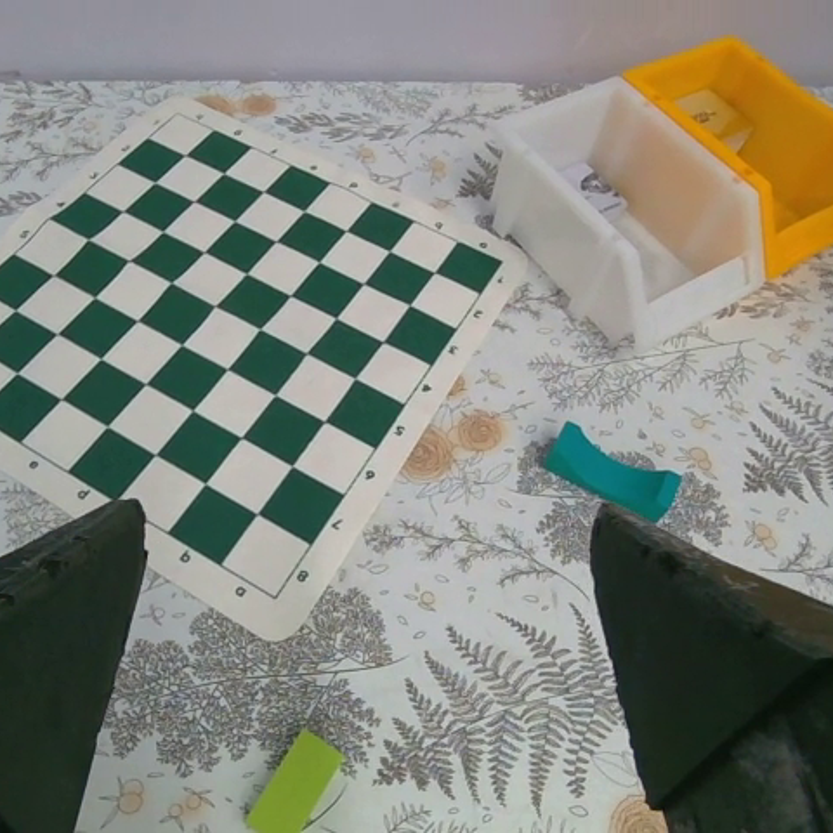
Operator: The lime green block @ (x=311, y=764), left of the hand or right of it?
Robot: Left.
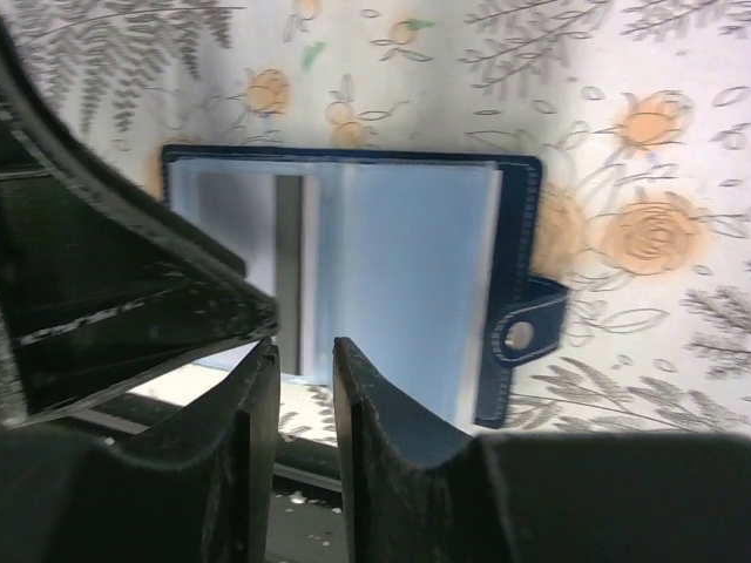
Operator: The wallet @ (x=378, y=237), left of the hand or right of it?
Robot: Right.
